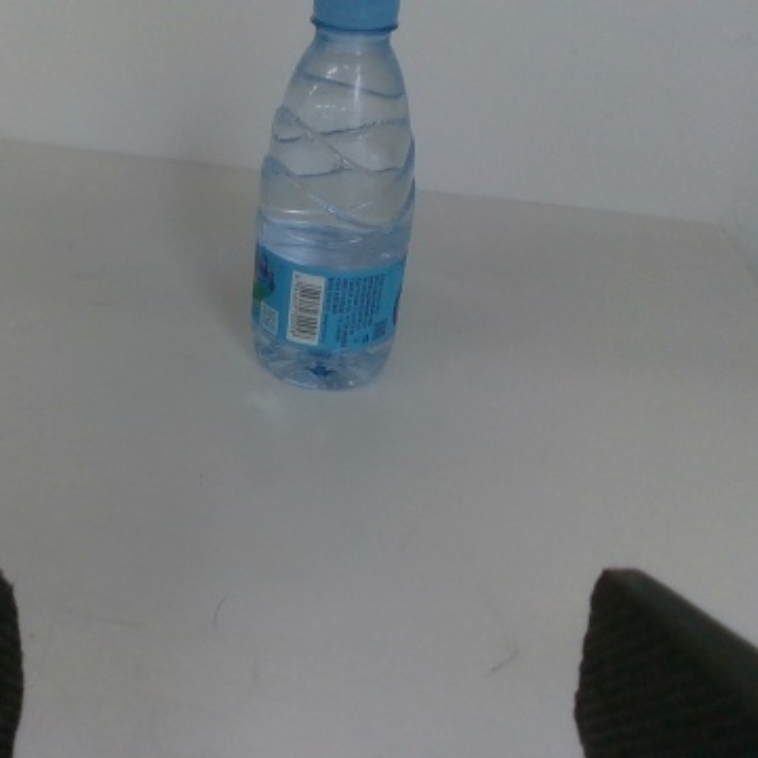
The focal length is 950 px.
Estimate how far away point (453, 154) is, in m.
0.612
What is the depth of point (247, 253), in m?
0.536
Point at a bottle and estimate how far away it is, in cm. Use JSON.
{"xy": [337, 182], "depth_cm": 37.5}
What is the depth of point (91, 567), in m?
0.329
